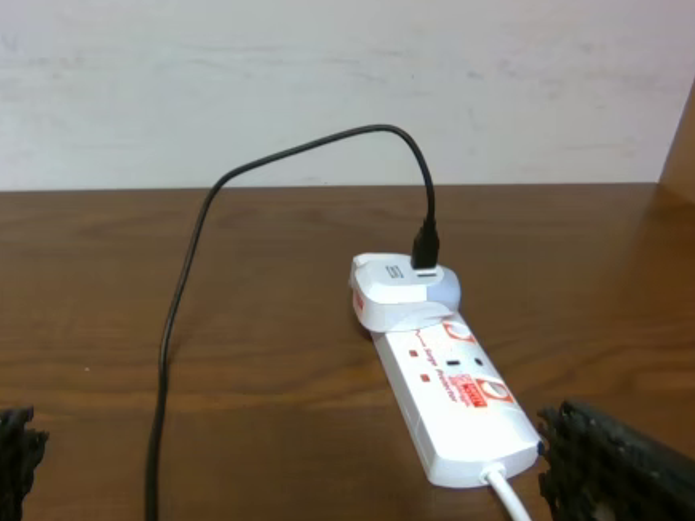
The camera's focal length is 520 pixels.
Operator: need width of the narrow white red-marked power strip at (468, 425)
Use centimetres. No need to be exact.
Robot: approx. 6 cm
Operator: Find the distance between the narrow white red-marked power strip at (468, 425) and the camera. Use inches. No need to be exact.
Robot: approx. 11 in
